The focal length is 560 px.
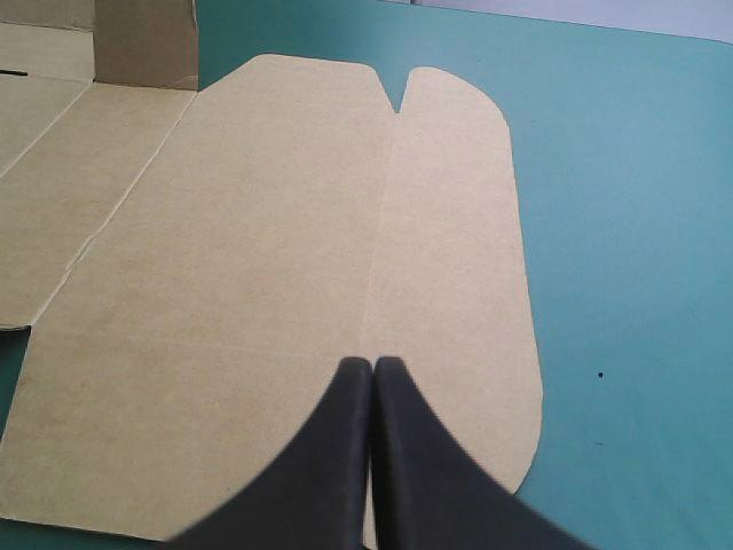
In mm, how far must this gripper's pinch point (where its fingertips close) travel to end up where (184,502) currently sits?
173

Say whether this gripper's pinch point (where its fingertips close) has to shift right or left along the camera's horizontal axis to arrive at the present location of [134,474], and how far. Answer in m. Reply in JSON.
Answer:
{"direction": "left", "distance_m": 0.106}

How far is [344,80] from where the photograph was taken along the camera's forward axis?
54.3cm

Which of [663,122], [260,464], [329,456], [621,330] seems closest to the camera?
[329,456]

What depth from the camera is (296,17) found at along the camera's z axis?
2.084 feet

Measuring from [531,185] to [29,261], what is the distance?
0.355 m

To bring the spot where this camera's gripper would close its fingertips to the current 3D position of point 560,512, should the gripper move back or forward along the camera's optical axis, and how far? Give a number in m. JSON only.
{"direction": "forward", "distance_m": 0.141}

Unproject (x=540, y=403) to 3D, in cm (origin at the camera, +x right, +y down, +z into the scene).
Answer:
(9.3, 8.3, 30.4)

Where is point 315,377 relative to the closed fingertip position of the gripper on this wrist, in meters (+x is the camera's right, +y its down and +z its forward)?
(-0.028, 0.037, 0.182)

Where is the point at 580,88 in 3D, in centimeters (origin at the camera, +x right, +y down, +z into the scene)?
(21.2, -15.8, 56.4)

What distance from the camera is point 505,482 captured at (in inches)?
10.70

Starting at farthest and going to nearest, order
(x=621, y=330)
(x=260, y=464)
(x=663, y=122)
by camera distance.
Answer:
1. (x=663, y=122)
2. (x=621, y=330)
3. (x=260, y=464)

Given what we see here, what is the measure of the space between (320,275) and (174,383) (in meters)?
0.108

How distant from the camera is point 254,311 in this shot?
1.096ft

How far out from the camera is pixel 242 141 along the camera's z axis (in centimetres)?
46.0

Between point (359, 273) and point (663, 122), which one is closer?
point (359, 273)

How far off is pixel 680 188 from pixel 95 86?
498 millimetres

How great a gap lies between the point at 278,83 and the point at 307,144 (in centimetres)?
10.1

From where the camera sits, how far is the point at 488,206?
1.388ft

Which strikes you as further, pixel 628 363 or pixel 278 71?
pixel 278 71

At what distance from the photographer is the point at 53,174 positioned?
1.346 feet

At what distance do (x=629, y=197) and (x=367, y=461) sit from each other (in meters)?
0.411

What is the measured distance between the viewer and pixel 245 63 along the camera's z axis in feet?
1.813

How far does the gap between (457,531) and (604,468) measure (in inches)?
10.06

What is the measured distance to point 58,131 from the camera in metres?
0.448

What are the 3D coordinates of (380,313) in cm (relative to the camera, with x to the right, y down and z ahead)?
(0.9, 3.9, 34.0)

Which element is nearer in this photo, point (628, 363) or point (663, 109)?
point (628, 363)
